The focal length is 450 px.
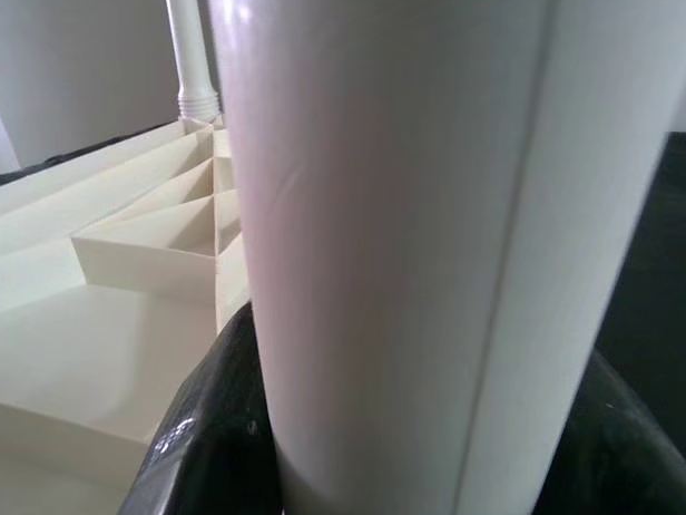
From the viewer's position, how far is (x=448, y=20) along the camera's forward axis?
0.037 meters

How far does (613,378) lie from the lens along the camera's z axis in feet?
0.204

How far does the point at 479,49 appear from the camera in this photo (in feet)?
0.125

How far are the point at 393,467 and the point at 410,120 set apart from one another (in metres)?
0.039

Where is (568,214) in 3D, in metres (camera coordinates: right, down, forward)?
(0.023, -0.004, 0.046)

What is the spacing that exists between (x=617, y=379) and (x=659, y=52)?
4.3cm

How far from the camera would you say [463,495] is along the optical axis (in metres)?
0.055

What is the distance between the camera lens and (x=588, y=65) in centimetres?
3.9

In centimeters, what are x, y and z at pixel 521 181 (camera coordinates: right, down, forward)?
(1.7, -0.7, 4.3)

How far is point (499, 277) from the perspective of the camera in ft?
0.157

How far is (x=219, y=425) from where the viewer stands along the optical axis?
5.6 cm

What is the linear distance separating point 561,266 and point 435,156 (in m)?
0.020

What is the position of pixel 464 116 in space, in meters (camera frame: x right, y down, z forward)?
(0.011, -0.013, 0.041)

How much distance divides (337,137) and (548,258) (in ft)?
0.084

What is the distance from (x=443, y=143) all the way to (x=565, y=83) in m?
0.012

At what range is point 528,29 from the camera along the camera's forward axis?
0.123 feet

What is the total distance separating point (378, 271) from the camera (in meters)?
0.049
